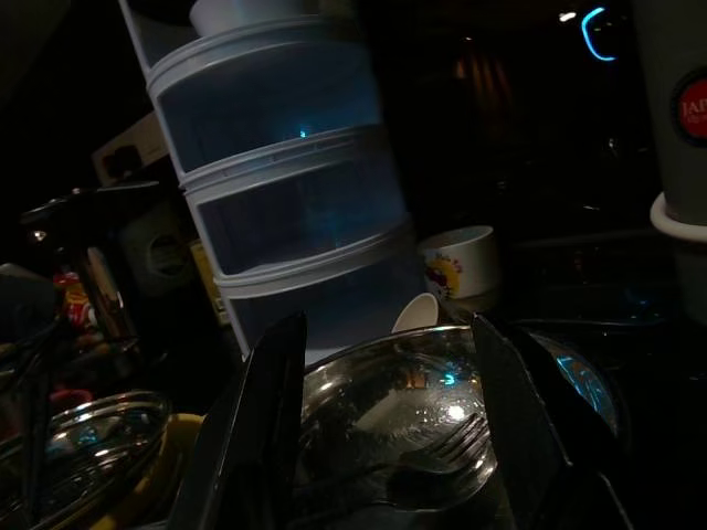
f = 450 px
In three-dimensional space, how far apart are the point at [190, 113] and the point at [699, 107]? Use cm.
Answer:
I get 40.9 cm.
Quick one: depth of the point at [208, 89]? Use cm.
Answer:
It's about 42.1 cm away.
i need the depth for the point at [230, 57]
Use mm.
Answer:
388 mm from the camera.
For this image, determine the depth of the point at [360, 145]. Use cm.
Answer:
That's 42.6 cm.
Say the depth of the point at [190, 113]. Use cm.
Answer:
The point at [190, 113] sits about 43.5 cm away.
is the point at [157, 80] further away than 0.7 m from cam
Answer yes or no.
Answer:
No.
